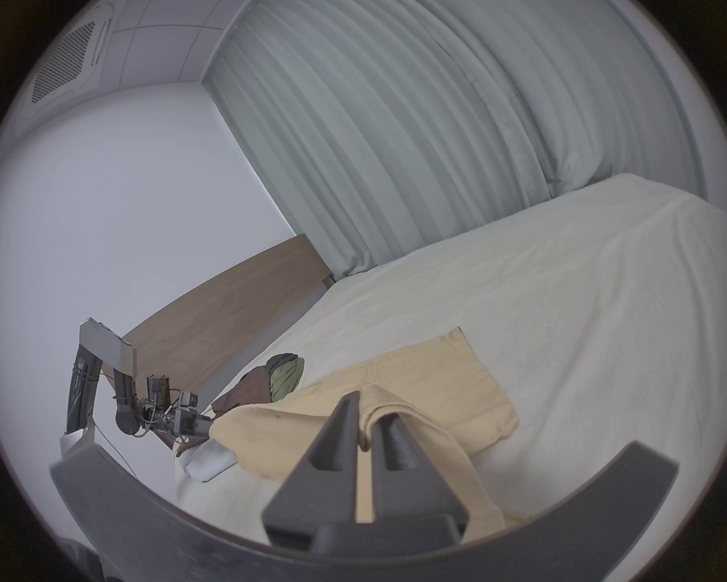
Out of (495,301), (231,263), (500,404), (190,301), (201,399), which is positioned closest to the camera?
(500,404)

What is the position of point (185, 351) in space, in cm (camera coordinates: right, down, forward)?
(-84.2, 28.5, 71.7)

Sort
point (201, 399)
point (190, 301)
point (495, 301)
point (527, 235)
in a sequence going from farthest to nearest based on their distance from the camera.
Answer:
point (190, 301), point (201, 399), point (527, 235), point (495, 301)

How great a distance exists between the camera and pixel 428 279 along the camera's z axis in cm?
68.5

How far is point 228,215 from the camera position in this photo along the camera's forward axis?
1.120 meters

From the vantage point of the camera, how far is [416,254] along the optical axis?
1.073 metres

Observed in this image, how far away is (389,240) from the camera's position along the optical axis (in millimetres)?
1236

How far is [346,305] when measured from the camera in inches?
35.82

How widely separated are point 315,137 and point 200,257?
1018 mm

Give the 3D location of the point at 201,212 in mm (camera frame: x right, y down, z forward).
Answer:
(-1030, -505, 984)

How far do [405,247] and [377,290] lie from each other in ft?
1.496

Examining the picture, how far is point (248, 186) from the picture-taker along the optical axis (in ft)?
4.134

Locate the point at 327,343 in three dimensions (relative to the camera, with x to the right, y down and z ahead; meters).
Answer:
(-0.118, 0.175, 0.653)

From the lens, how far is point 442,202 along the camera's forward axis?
0.958 metres

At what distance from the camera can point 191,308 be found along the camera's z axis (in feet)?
2.627

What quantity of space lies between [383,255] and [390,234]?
16.4cm

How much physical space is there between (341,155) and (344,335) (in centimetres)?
106.2

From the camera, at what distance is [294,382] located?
0.523 metres

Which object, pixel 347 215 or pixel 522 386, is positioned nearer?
pixel 522 386

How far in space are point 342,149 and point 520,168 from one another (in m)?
0.970

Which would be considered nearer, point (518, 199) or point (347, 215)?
point (518, 199)

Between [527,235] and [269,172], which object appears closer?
[527,235]

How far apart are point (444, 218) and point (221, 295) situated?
1295 millimetres
